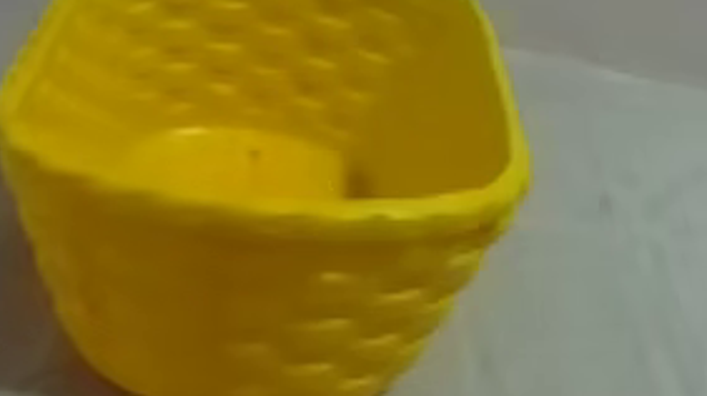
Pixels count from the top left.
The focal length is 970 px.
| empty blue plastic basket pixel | no empty blue plastic basket in this image |
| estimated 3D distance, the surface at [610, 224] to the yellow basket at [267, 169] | 8 inches |
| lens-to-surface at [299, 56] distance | 20 inches |
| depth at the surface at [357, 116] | 20 inches |
